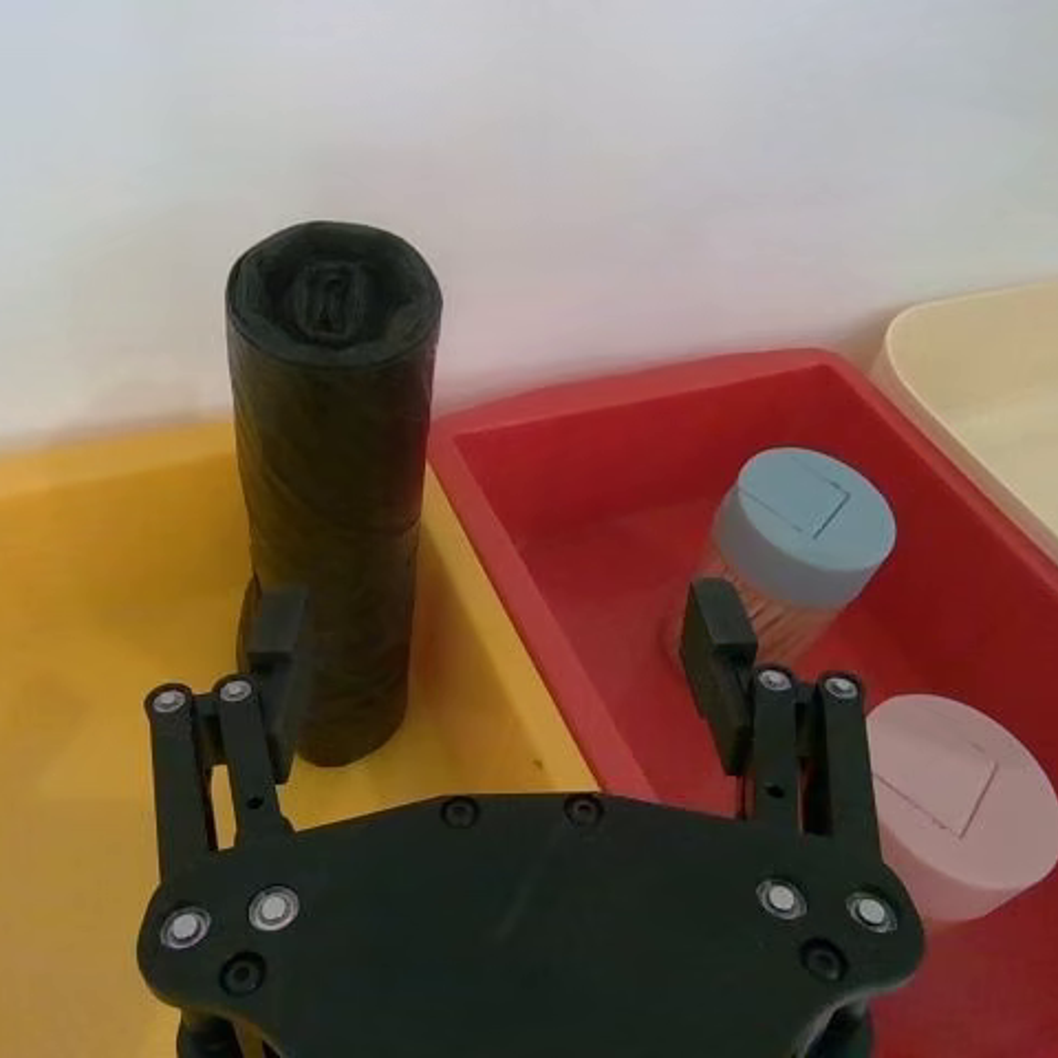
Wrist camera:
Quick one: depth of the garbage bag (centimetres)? 18.5 cm
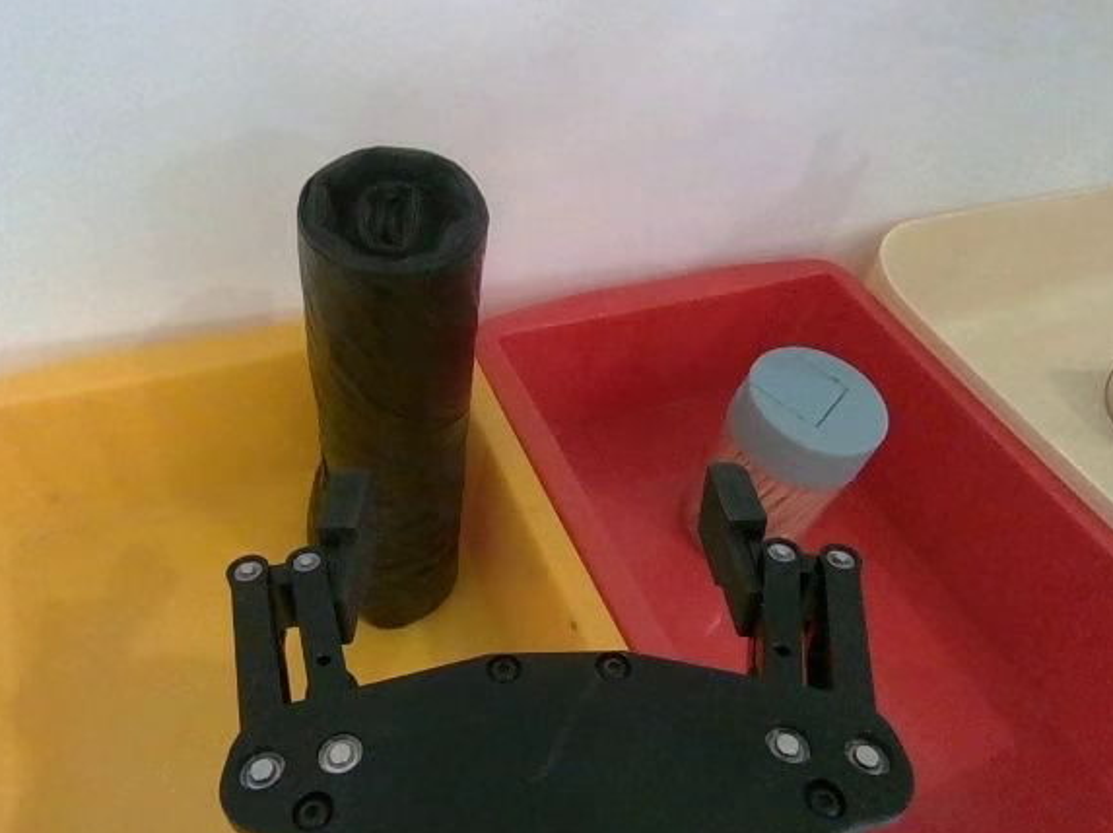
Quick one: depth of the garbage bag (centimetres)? 18.8 cm
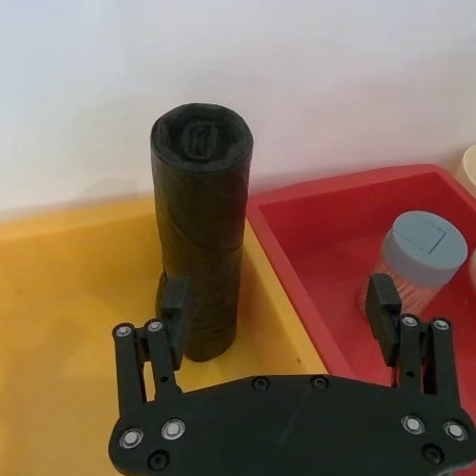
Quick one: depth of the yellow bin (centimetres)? 26.4 cm
